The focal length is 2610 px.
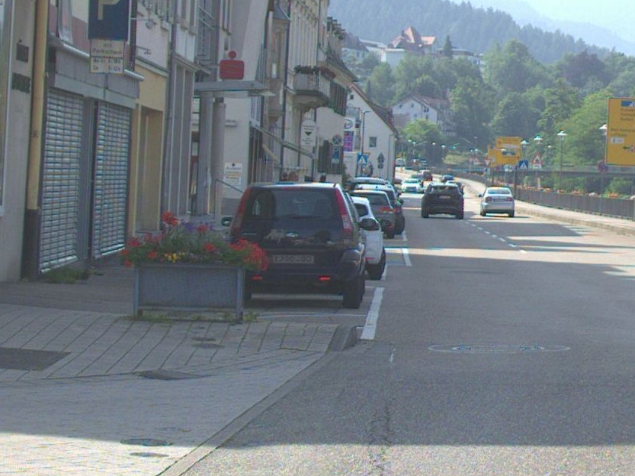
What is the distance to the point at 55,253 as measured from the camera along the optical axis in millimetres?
30931

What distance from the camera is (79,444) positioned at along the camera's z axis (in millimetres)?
13892

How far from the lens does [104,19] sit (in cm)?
3509

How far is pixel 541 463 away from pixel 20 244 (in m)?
16.1

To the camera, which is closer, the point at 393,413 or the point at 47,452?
the point at 47,452

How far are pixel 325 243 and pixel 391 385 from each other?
13.4 meters

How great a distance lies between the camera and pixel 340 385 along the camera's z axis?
58.8 ft

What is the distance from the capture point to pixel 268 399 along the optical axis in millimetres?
16841

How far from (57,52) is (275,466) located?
60.4ft

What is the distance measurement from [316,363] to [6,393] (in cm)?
377

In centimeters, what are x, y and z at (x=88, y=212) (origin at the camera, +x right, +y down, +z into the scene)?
(-295, -32, 3389)

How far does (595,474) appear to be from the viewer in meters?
12.6

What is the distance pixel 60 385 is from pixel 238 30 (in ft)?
157

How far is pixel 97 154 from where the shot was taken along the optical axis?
3477cm

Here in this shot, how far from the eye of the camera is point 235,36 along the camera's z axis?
63.4 m

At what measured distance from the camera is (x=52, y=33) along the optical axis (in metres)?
30.5

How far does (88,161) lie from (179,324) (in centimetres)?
1188

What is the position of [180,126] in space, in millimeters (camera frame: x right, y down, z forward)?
(-2597, -2101, 49577)

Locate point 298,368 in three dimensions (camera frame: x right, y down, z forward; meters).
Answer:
(-0.14, 0.96, 19.42)
